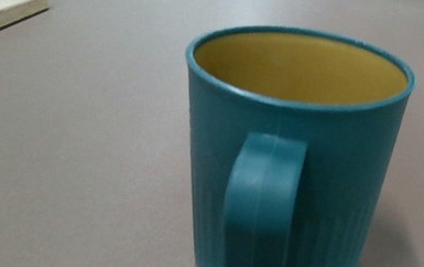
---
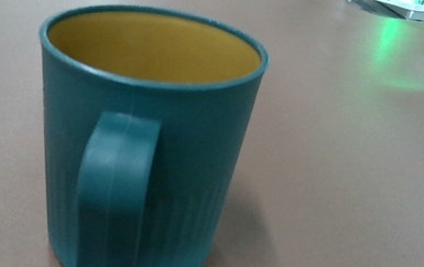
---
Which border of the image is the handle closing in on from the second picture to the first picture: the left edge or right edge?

Right edge

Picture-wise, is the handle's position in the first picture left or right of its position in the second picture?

Right

